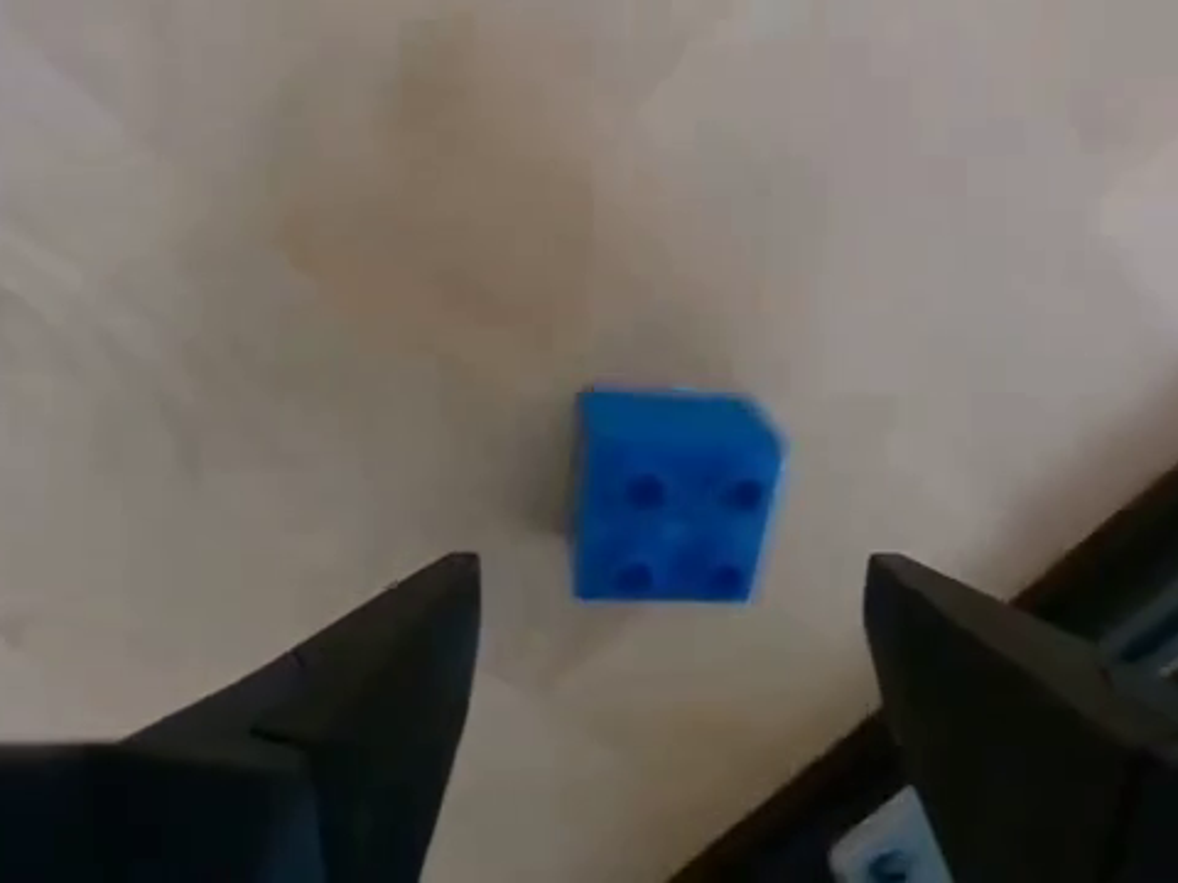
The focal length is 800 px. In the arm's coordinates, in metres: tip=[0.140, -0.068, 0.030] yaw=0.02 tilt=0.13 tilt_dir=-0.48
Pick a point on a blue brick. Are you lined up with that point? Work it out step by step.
Blue brick: at (668, 494)
Spot straight below the gripper: (650, 513)
Error right in the picture ≈ 0.003 m
Error up in the picture ≈ 0.003 m
Picture right, in the arm's axes = (cos(yaw), sin(yaw)) = (cos(0.02), sin(0.02)) = (1.000, 0.020)
Picture up, in the arm's axes = (-sin(yaw), cos(yaw)) = (-0.020, 1.000)
Move = error right × picture right + error up × picture up = 0.003 × (1.000, 0.020) + 0.003 × (-0.020, 1.000) = (0.003, 0.003) m
New position = tip + move = (0.140, -0.068) + (0.003, 0.003) = (0.143, -0.065) m
Distance to move = √(0.003² + 0.003²) = 0.004 m
Lined up (within 0.02 m)? 0.004 < 0.02, so yes
